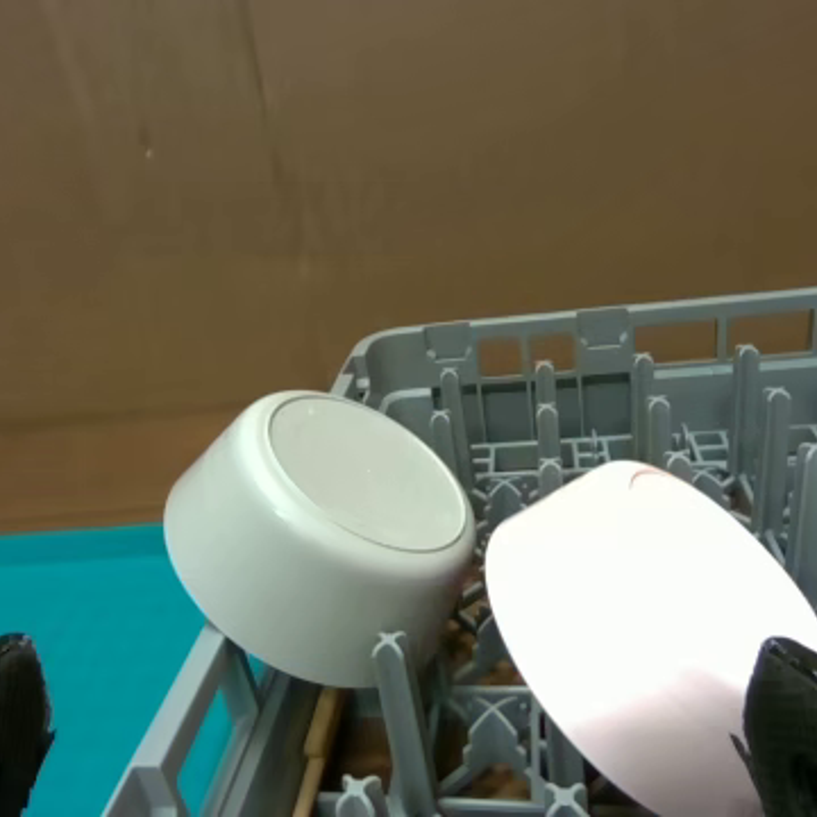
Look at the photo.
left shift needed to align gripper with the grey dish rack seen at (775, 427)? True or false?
False.
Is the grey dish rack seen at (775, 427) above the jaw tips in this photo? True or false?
True.
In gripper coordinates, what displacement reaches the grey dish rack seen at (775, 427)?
18.6 cm to the right; 8.8 cm down; 25.3 cm forward.
